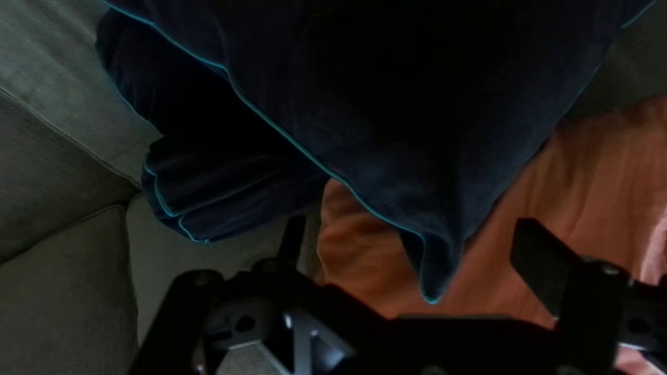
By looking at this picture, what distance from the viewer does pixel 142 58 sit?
0.447m

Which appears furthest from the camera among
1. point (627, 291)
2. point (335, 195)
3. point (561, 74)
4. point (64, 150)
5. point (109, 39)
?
point (64, 150)

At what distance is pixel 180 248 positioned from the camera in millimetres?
645

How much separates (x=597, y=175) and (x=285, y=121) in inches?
10.26

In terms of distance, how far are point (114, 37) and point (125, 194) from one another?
42.3 cm

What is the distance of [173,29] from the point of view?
29.9 cm

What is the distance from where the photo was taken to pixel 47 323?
708mm

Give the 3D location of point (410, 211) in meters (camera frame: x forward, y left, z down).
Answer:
(0.268, -0.052, 0.016)

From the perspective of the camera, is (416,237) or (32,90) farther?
(32,90)

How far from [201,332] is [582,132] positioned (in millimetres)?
362

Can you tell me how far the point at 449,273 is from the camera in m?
0.270

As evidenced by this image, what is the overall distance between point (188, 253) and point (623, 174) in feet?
1.921

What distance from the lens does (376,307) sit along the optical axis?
13.69 inches

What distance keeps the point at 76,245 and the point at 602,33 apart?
0.910 m

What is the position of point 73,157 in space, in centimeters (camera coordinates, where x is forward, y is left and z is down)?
(70.5, 48.4, -5.8)

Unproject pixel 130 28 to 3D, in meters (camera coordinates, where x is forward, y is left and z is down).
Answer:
(0.448, 0.241, -0.188)

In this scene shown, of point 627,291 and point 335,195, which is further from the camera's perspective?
point 335,195

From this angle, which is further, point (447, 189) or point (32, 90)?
point (32, 90)

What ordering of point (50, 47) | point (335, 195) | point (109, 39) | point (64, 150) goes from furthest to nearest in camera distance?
point (64, 150) → point (50, 47) → point (109, 39) → point (335, 195)

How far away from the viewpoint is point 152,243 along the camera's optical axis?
0.698m

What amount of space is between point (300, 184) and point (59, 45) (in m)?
0.415

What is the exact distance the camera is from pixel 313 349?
0.100m

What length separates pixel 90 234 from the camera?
0.782 metres
